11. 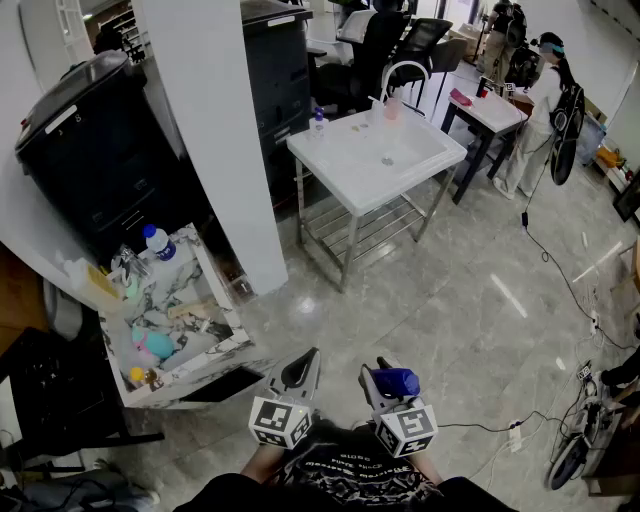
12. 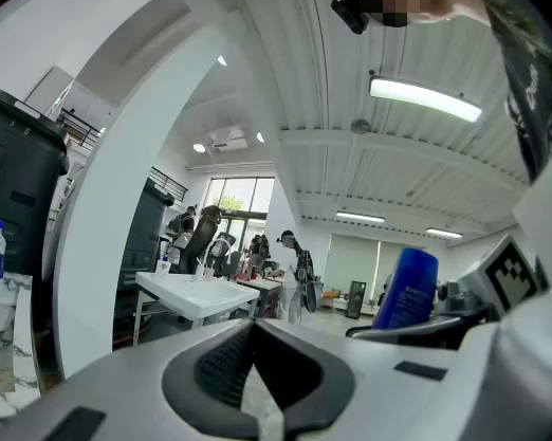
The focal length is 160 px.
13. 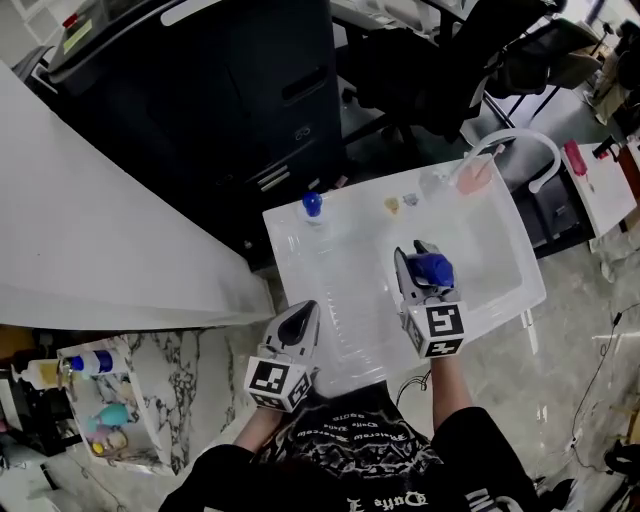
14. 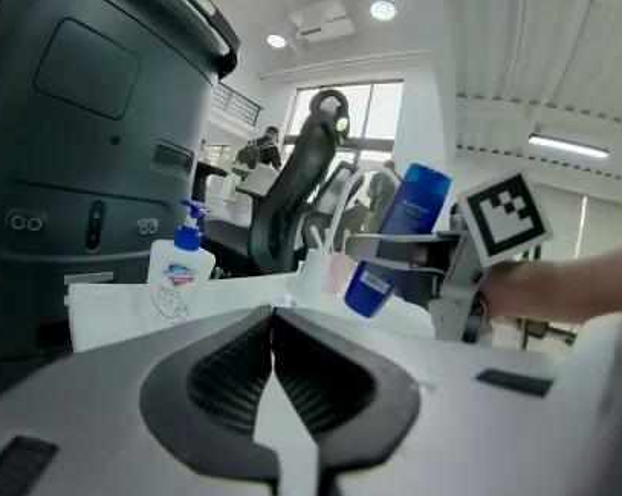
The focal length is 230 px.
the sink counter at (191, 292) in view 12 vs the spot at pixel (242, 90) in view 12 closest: The sink counter at (191, 292) in view 12
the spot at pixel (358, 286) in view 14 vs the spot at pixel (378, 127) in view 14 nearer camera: The spot at pixel (358, 286) in view 14
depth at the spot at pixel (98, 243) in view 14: 0.32 meters
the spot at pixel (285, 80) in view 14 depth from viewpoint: 5.67 meters
